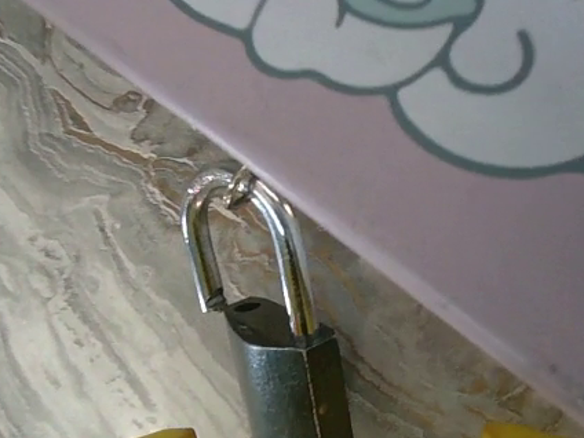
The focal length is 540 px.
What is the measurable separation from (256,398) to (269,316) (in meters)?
0.017

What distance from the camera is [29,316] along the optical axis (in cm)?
15.2

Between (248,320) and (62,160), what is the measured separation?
0.083 m

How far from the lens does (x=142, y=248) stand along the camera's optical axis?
0.143 m

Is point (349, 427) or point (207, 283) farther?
point (207, 283)

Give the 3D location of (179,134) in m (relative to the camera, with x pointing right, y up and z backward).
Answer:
(-0.029, 0.022, -0.146)

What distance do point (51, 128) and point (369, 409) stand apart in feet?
0.396

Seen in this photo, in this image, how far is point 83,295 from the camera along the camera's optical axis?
0.147 metres

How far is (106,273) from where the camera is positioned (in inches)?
5.72

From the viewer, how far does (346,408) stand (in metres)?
0.100

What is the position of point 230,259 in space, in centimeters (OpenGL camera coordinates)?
(-1.5, -1.0, -13.3)

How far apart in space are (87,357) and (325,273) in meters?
0.068

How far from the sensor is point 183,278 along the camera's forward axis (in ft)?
0.448

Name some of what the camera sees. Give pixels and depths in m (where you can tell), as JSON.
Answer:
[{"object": "pale-blue tin", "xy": [511, 83]}, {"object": "padlock", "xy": [291, 400], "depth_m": 0.098}, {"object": "marble table", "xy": [15, 262], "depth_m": 0.158}]

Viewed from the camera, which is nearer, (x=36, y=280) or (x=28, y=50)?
(x=36, y=280)

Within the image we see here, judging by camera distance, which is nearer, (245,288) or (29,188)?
(245,288)

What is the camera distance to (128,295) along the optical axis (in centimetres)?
14.2

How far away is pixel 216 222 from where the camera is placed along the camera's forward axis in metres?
0.136
